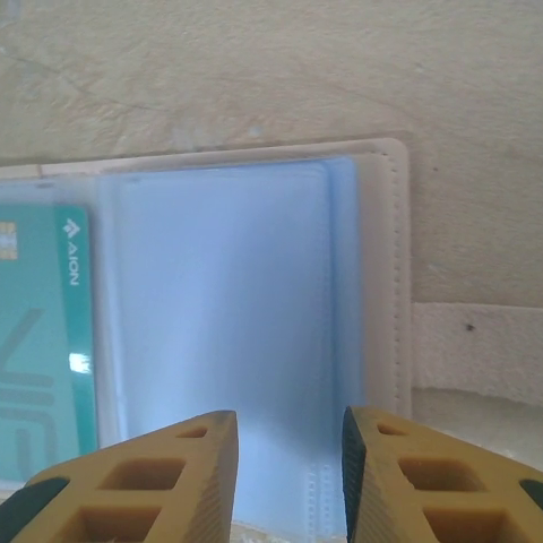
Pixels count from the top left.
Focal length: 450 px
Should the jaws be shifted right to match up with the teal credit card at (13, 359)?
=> Nope
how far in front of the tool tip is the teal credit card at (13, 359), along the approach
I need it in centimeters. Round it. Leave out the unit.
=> 4
